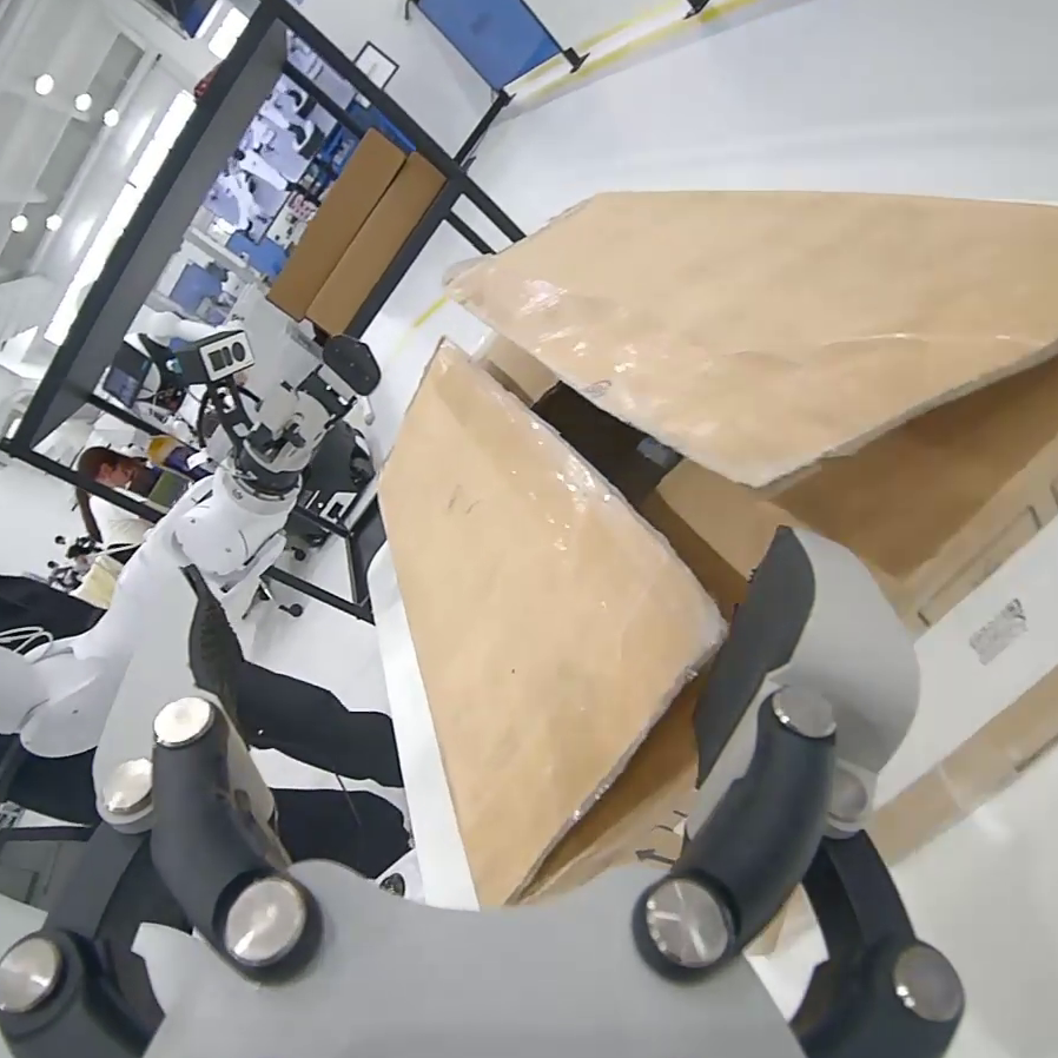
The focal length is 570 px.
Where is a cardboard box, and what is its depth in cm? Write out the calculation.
Pixel: (375, 160)
Opposite edges: (281, 309), (389, 142)
Size in pixels = √((389 - 281)² + (309 - 142)²) = 199 px
Actual size ≈ 30.1 cm
Depth = focal length · actual size / size in pixels = 570 · 30.1 / 199 = 86.2 cm
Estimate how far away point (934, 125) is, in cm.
119.4
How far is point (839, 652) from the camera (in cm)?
7.7
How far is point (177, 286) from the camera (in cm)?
379.6
